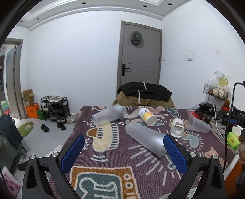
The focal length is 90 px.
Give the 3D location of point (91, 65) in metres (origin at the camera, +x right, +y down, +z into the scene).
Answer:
(-0.565, -0.635, 1.625)

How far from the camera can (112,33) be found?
57.98 inches

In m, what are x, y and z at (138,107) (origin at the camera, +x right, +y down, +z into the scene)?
(0.102, 0.052, 0.607)

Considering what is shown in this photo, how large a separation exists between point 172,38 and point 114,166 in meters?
1.909

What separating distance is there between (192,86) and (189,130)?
854 mm

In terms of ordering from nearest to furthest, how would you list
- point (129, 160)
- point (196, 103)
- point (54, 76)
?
point (129, 160) → point (196, 103) → point (54, 76)

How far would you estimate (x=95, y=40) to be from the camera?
4.865ft

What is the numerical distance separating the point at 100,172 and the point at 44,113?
2131 mm

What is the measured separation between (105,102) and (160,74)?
4.173ft

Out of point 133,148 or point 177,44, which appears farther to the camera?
point 177,44

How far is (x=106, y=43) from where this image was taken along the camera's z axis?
5.030 ft

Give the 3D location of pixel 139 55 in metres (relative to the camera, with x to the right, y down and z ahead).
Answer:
(0.321, -0.858, 1.677)

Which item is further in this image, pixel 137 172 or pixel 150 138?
pixel 150 138

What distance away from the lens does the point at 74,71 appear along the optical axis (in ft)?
5.241

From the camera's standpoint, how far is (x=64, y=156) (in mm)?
59

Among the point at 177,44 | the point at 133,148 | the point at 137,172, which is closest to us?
the point at 137,172

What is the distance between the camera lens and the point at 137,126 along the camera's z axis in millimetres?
357

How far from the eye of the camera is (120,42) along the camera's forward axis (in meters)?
1.548

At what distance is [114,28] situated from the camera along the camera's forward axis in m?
1.449

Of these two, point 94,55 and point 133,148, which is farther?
point 94,55

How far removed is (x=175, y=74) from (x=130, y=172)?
1.533 m

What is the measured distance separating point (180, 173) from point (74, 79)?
1937mm

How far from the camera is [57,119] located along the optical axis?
5.077 ft
